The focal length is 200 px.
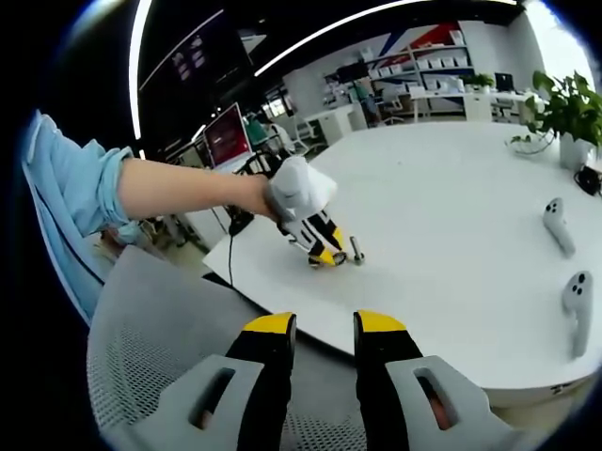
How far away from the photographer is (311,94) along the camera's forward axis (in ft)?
15.064

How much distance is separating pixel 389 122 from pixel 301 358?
4.855m

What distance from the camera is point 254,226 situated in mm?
639

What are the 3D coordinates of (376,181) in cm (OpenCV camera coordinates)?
(18.0, -12.9, 55.5)

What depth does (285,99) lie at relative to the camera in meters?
4.863

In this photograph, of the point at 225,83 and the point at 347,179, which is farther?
the point at 225,83

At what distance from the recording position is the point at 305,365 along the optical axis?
0.758ft

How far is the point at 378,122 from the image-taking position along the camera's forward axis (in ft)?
12.246

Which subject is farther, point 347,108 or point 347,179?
point 347,108

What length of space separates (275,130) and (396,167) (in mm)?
2247

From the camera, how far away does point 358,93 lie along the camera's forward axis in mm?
3249

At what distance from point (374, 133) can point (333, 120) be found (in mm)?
2544

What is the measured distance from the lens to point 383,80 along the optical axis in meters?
3.884

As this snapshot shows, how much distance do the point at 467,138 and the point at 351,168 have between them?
52.2 centimetres

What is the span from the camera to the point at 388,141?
2.698 ft

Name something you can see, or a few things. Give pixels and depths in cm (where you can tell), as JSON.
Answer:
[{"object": "blue sleeve", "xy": [71, 178]}, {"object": "grey mesh chair", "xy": [150, 319]}, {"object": "small bolt", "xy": [357, 252], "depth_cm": 34.1}]

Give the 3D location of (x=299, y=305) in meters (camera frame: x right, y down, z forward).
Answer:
(-0.027, 0.137, 0.321)
